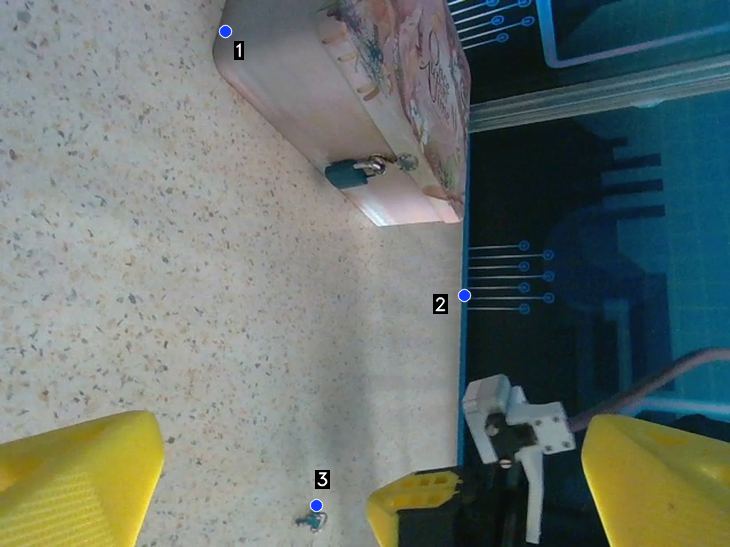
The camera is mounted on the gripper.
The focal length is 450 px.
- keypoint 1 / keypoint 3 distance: 13.0 in
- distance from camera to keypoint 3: 13.2 in
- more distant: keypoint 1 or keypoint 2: keypoint 2
